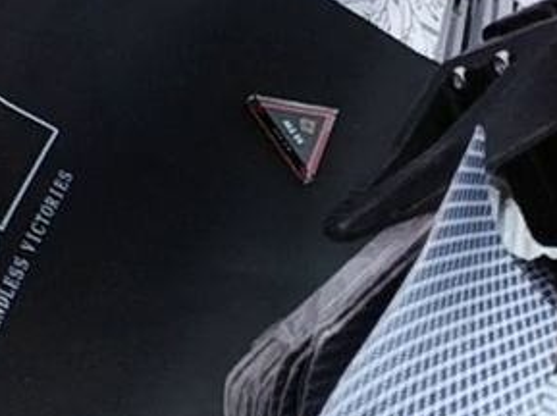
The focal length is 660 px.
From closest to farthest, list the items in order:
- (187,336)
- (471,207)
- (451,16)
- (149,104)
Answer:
1. (471,207)
2. (187,336)
3. (149,104)
4. (451,16)

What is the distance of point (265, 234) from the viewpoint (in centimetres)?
38.9

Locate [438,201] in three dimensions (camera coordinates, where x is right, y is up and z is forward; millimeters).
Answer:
(36, 1, 144)

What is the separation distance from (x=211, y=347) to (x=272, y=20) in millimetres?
261

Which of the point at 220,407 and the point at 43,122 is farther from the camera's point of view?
the point at 43,122

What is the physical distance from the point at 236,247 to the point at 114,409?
0.119 meters

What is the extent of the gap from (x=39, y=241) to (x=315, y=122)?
0.206 m

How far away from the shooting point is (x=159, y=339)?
0.327m

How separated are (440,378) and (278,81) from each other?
35.6 centimetres

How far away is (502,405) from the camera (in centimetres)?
12.9

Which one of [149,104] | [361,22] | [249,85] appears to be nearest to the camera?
[149,104]

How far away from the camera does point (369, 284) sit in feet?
0.404

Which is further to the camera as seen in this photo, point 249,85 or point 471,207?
point 249,85

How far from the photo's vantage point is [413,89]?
1.734ft

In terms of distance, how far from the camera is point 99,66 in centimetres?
38.5

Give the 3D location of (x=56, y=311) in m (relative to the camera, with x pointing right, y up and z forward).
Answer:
(-0.108, -0.052, 0.308)

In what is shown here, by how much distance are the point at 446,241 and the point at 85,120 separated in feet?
0.921

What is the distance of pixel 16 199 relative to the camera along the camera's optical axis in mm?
322

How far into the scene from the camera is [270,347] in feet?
0.379

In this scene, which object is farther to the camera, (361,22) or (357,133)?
(361,22)

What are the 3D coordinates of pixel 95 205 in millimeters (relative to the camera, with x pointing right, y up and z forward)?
(-98, 0, 344)

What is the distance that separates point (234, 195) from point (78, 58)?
0.415 feet

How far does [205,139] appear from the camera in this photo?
401 millimetres
